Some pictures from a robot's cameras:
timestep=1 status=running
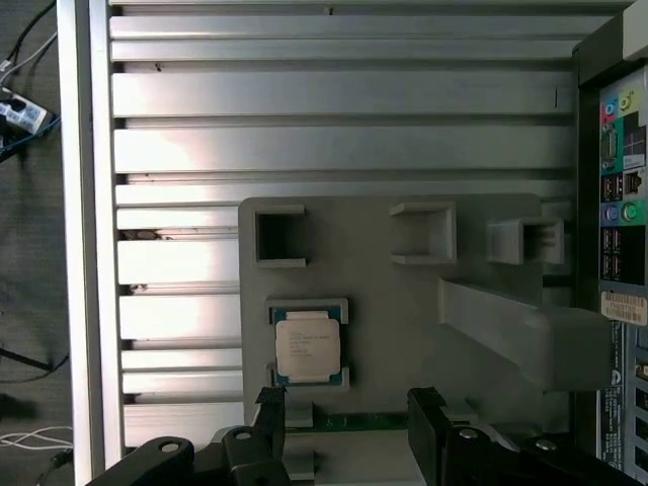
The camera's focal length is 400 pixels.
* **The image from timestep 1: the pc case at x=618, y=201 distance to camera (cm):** 25.9
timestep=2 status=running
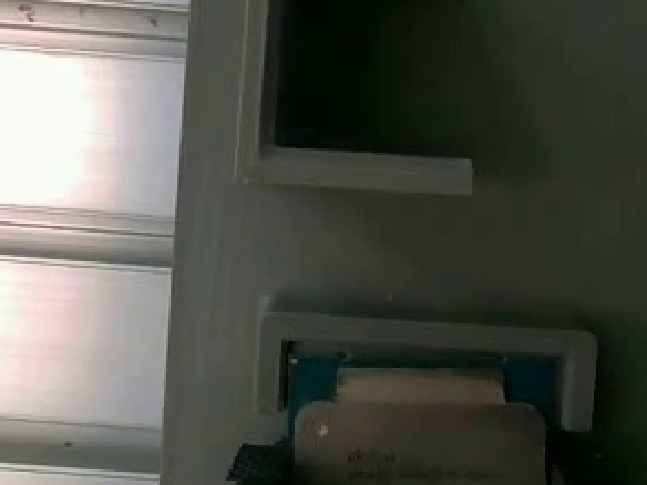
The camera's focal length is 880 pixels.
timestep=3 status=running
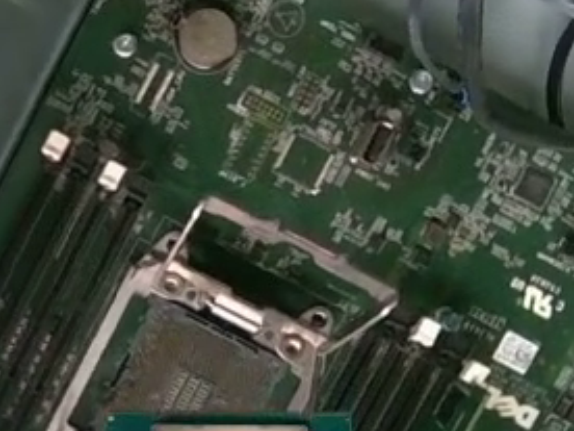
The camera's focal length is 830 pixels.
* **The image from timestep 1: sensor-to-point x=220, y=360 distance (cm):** 29.0
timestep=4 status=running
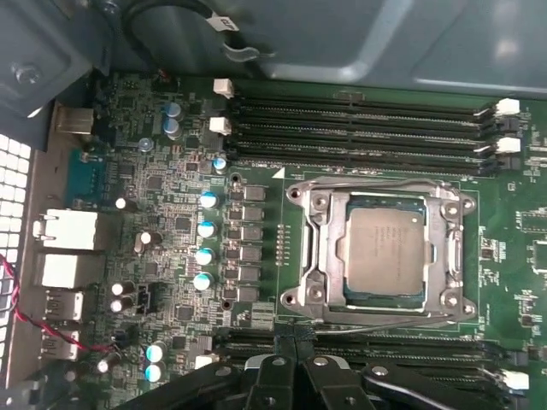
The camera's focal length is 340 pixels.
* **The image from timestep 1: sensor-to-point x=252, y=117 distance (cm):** 28.6
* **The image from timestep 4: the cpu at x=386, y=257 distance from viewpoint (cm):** 17.4
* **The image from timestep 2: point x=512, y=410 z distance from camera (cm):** 14.7
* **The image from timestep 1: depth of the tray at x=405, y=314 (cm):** 28.6
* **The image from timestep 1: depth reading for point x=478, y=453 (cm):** 10.4
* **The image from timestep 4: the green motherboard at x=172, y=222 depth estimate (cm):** 18.2
